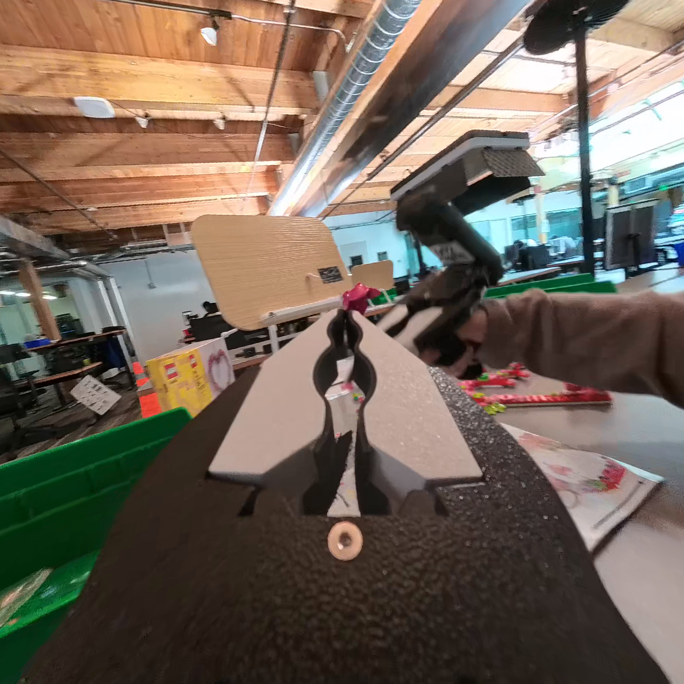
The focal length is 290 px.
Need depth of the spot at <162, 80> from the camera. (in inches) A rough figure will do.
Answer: 109in
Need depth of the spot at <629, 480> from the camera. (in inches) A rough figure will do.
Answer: 9in
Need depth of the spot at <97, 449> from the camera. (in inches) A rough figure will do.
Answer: 10in
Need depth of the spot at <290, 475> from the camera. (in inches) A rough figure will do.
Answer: 3in
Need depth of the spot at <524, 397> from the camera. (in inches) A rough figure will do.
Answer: 14in
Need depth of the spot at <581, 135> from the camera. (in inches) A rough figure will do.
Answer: 51in
